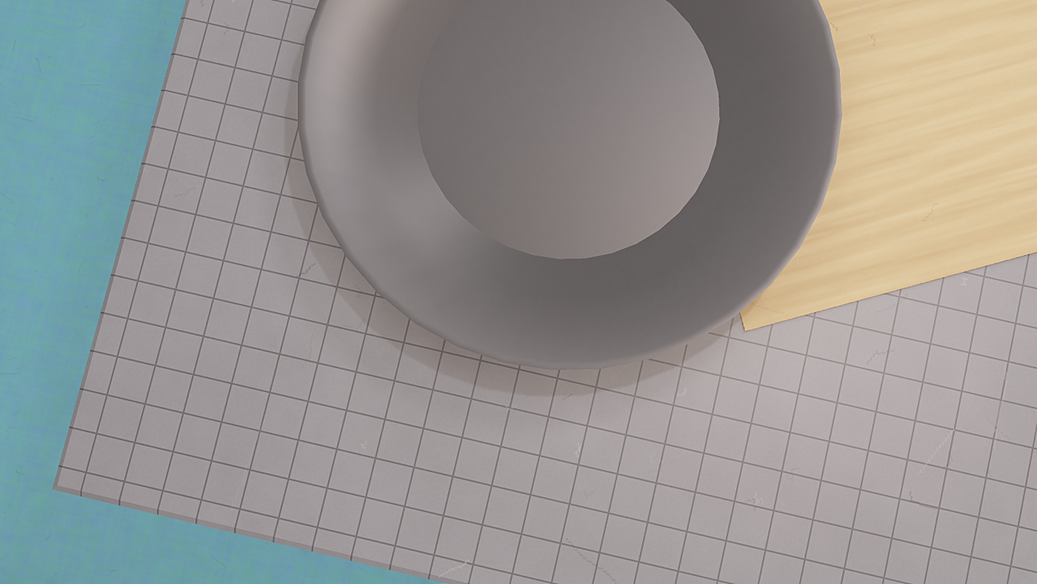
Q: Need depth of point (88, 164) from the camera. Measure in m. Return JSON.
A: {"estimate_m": 1.447}
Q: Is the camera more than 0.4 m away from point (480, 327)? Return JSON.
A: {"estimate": true}
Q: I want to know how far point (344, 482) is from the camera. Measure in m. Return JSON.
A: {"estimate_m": 0.593}
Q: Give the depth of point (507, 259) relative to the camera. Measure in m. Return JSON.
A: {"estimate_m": 0.597}
